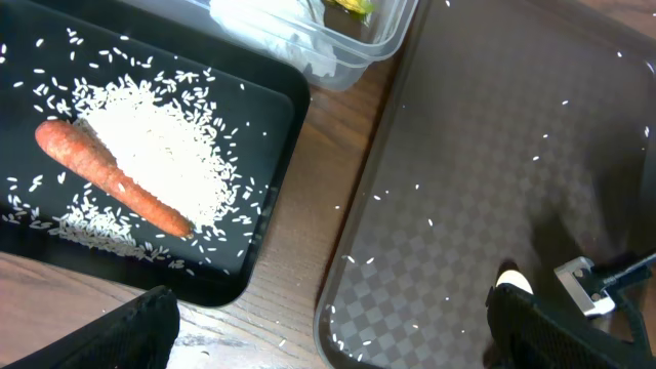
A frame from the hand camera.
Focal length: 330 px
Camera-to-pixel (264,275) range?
Pixel (264,275) sits about 27.8 centimetres away.
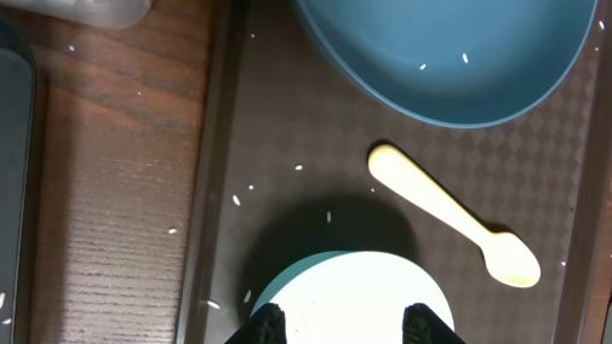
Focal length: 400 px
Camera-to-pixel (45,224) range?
Pixel (45,224) sits about 19.5 centimetres away.
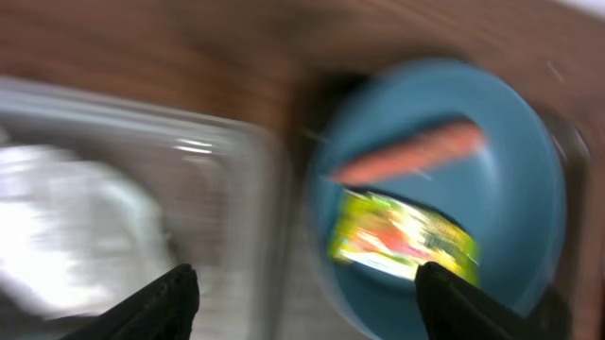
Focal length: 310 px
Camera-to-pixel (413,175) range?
Pixel (413,175) sits about 25.4 centimetres away.
